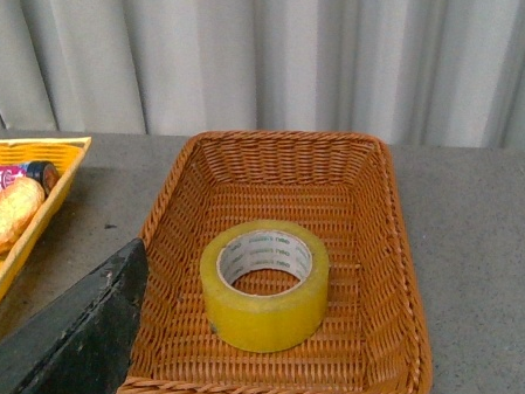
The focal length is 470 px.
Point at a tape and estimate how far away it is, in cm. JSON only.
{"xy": [268, 317], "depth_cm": 35.7}
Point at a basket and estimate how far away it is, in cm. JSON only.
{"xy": [281, 166], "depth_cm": 58.9}
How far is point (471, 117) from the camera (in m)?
0.680
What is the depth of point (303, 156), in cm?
58.5
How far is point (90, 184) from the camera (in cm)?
61.3
